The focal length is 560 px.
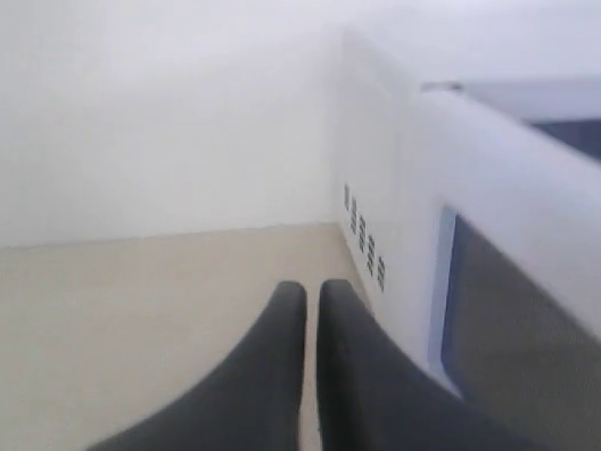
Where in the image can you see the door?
(546, 285)

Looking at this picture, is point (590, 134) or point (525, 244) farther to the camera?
point (590, 134)

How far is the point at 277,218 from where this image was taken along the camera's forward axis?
65.4cm

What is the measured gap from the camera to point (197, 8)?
54.1 centimetres

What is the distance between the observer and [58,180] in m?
0.603

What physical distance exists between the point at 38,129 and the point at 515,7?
50.8cm

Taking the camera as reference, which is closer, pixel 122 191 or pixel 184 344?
pixel 184 344

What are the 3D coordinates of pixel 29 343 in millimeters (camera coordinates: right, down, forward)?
(-229, 99, 492)

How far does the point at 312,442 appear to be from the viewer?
1.270 ft

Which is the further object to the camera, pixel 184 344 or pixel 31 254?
pixel 31 254

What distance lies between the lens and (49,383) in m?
0.448

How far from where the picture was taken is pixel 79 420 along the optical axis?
1.356 ft

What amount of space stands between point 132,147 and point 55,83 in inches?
3.72

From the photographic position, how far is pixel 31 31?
21.04 inches

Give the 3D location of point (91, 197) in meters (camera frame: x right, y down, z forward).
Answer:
(-0.225, -0.031, 0.616)

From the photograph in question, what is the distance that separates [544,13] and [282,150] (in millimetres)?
312

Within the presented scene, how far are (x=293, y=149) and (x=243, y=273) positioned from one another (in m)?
0.148

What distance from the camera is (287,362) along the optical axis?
83mm
